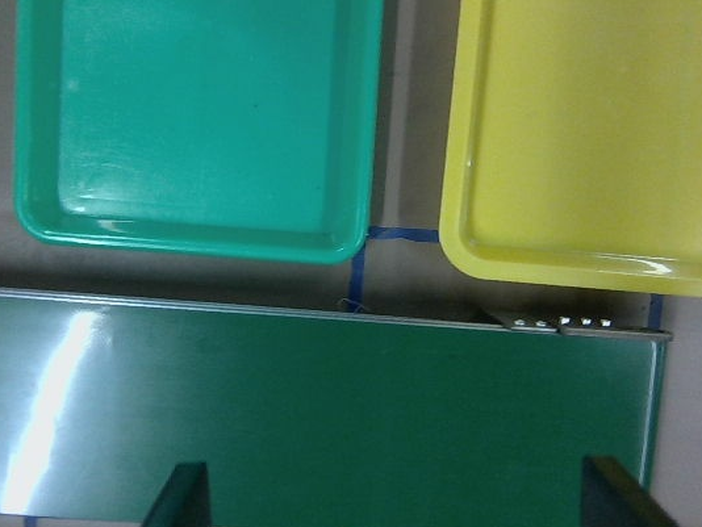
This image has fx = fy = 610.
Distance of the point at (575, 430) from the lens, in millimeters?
Roughly 419 mm
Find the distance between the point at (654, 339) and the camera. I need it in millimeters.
Roughly 413 mm
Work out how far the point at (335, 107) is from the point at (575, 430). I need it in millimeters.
Roughly 283 mm
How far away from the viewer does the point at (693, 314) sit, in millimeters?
Roughly 484 mm
